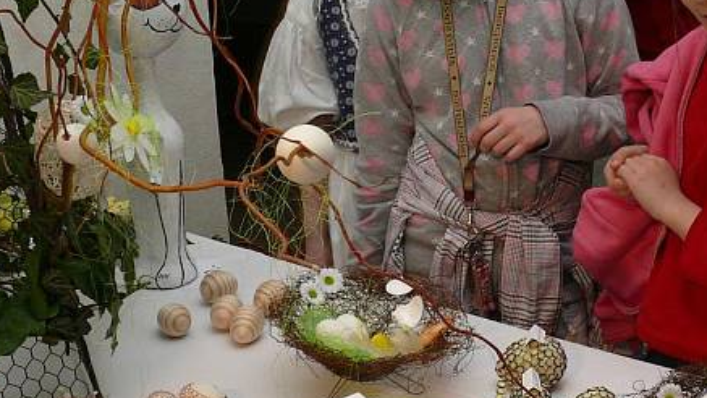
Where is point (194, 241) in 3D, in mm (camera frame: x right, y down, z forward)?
(-251, 68, 1805)

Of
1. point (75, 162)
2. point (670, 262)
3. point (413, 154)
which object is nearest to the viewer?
point (75, 162)

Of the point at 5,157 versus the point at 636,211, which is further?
the point at 636,211

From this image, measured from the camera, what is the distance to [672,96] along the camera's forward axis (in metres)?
1.41

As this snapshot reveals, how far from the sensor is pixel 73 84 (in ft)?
4.58

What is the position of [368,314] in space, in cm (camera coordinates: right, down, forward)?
(2, 14, 136)

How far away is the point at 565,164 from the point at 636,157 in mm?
244

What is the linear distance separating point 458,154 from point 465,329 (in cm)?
37

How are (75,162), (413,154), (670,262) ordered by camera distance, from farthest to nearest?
(413,154) > (670,262) > (75,162)

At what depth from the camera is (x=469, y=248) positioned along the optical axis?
1.63 m

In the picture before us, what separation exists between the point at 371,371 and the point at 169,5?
0.60m

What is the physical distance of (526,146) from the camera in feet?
5.05

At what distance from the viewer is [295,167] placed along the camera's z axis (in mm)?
969

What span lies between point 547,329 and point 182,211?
56 centimetres

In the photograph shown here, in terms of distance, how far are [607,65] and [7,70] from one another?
2.71 feet

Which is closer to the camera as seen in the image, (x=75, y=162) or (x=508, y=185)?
(x=75, y=162)

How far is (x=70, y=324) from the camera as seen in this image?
1.27 metres

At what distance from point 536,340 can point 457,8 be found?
540mm

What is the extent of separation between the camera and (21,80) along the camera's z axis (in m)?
1.19

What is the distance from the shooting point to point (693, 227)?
1313 mm

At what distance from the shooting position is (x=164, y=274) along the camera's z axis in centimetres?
164

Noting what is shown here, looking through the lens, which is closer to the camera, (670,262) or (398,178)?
(670,262)

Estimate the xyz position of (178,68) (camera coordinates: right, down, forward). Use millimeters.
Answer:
(-362, -270, 2364)
